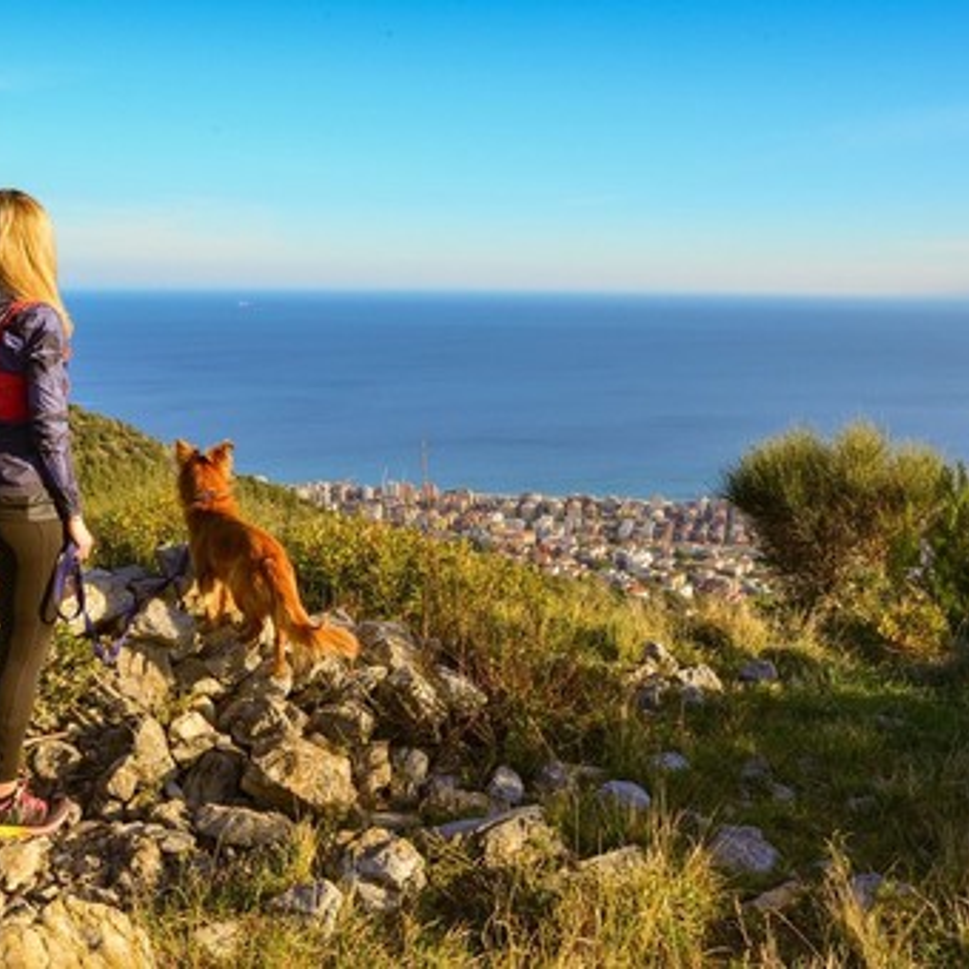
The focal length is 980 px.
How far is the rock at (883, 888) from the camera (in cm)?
377.2
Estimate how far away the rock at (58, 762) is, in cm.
460.2
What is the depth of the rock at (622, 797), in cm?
452.3
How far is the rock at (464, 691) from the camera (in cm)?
521.9
